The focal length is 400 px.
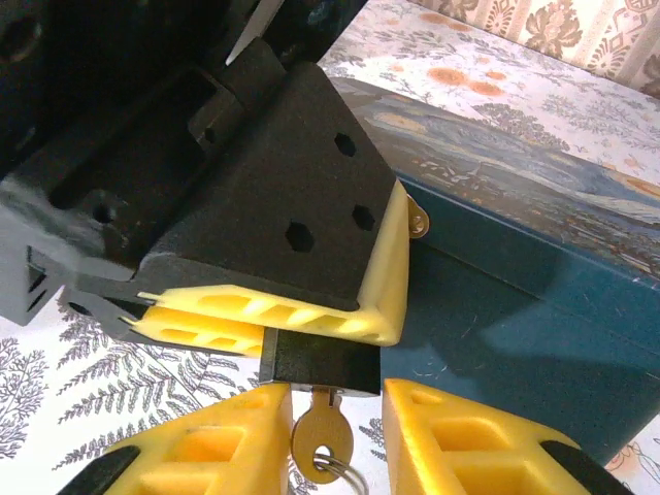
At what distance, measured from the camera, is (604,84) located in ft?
1.416

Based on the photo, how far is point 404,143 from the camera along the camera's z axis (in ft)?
0.422

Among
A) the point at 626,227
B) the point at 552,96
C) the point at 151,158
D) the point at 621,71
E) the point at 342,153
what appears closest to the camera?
the point at 151,158

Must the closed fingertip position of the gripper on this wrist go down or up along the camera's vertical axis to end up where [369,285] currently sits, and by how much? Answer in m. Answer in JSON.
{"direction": "up", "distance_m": 0.028}

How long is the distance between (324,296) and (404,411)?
0.087 ft

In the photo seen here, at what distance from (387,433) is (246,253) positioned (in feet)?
0.177

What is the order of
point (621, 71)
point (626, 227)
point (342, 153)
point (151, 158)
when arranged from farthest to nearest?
point (621, 71) > point (626, 227) > point (342, 153) > point (151, 158)

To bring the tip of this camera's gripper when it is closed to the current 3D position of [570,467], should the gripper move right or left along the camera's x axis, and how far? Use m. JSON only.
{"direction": "right", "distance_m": 0.033}

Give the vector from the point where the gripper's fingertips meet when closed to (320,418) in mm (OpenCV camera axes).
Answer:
(-4, 4, 0)

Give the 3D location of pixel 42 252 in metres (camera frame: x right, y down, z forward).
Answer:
(-0.042, 0.001, 0.058)

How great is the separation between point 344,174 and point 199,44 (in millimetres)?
37

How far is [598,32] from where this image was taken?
17.22 inches

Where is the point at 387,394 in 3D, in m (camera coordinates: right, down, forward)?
(0.012, 0.031, 0.086)

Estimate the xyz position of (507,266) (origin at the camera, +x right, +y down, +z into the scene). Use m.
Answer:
(0.045, 0.005, 0.104)

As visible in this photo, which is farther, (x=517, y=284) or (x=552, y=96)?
(x=552, y=96)

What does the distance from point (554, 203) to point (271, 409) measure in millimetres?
96

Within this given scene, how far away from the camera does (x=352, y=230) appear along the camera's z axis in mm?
80

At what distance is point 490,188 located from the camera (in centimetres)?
11.4

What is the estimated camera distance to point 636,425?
0.108 metres

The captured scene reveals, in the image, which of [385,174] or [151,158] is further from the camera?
[385,174]

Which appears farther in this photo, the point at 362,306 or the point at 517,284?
the point at 517,284

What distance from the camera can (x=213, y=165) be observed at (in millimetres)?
71

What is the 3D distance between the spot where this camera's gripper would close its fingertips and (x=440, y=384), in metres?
0.054

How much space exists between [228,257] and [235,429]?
32 mm

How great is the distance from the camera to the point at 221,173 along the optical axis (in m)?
0.067

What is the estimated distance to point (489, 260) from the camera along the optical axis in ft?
0.347

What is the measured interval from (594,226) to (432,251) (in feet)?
0.144
